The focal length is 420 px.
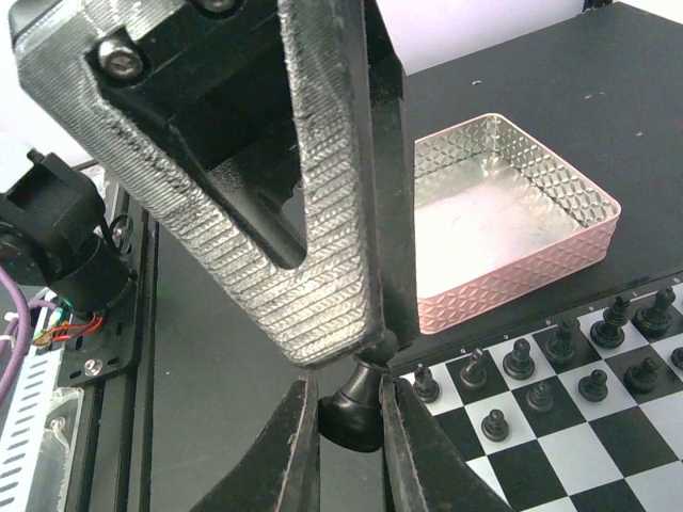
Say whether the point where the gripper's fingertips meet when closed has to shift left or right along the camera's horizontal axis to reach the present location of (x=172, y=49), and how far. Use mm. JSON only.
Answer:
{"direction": "left", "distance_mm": 32}

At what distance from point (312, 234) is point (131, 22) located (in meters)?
0.05

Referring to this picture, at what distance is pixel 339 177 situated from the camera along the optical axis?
64mm

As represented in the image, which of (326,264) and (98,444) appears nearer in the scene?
(326,264)

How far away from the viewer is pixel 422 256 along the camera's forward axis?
0.37 meters

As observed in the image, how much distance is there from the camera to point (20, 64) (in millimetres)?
73

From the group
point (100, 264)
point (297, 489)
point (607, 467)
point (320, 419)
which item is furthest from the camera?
point (100, 264)

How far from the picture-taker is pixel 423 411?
7.4cm

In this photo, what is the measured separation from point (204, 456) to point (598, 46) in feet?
2.16

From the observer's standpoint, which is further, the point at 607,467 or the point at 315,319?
the point at 607,467

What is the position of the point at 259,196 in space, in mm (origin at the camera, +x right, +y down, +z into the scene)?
(-22, -17, 120)

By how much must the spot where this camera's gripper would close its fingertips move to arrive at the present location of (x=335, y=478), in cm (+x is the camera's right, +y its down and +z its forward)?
(-0.4, 11.0, 17.4)

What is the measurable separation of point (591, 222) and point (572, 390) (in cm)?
15.4

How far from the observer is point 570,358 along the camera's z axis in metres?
0.27

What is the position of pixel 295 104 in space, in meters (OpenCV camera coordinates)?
(-0.007, -0.024, 0.066)

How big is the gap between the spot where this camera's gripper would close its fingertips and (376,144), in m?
0.06

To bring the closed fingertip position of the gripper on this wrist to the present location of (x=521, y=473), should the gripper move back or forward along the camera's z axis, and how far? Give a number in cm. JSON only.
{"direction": "forward", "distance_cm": 14.0}

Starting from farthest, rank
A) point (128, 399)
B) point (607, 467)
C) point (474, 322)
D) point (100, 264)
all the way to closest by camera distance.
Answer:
point (100, 264), point (128, 399), point (474, 322), point (607, 467)

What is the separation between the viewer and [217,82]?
0.08 meters

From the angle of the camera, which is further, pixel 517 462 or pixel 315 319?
pixel 517 462

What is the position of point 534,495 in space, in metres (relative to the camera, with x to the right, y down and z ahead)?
(0.108, 0.131, 0.227)

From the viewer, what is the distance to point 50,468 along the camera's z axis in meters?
0.32

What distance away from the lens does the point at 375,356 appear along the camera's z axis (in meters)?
0.09

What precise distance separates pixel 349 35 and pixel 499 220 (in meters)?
0.35

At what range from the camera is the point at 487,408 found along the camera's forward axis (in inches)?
10.37

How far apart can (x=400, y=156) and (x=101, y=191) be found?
576 mm
